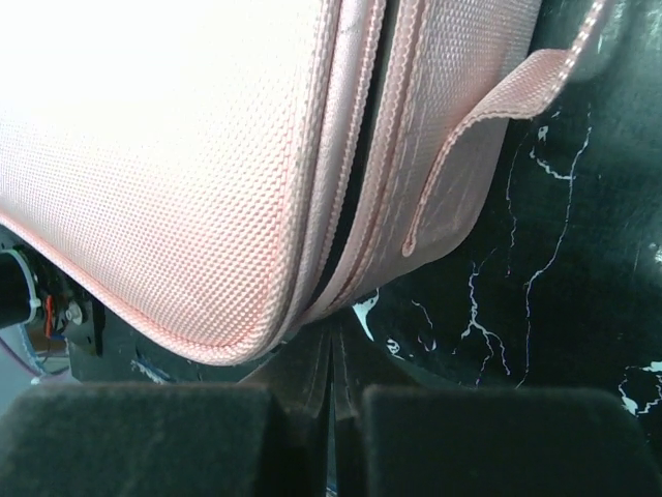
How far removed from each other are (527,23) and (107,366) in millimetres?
368

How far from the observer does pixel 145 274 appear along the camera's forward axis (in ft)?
0.36

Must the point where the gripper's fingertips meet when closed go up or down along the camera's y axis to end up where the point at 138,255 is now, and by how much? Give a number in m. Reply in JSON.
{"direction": "up", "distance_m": 0.018}

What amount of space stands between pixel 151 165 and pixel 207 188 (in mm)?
18

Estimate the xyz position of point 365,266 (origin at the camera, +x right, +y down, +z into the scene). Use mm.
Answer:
(8, 4, 101)

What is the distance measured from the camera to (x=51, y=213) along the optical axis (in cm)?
12.7

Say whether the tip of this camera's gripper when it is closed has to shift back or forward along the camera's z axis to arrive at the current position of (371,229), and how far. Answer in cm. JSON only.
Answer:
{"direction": "back", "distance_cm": 5.2}

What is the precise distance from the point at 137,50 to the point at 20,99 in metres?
0.05

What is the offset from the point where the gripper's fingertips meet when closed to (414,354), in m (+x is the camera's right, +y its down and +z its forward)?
(0.042, 0.027, 0.045)

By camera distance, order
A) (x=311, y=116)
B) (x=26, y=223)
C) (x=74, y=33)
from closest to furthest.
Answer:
(x=311, y=116) < (x=74, y=33) < (x=26, y=223)

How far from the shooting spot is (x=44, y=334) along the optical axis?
0.41m

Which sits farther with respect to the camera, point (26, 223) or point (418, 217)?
point (26, 223)

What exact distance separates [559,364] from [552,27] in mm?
115

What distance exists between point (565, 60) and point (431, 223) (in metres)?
0.06

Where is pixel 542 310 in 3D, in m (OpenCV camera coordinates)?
(0.076, 0.022, 0.160)

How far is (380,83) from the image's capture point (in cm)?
8.1

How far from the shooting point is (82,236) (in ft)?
0.40

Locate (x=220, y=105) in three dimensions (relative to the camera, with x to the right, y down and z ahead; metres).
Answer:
(-0.021, -0.028, 0.087)

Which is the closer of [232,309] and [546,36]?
[232,309]

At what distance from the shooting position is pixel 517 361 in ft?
0.56

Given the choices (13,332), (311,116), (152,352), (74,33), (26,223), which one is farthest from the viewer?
(13,332)

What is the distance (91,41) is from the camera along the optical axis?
10.7cm

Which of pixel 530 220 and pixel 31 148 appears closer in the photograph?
pixel 31 148

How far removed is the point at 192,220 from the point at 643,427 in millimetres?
160

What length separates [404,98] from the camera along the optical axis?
0.283 feet

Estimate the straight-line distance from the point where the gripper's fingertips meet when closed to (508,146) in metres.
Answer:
0.09

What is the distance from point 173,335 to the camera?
0.362ft
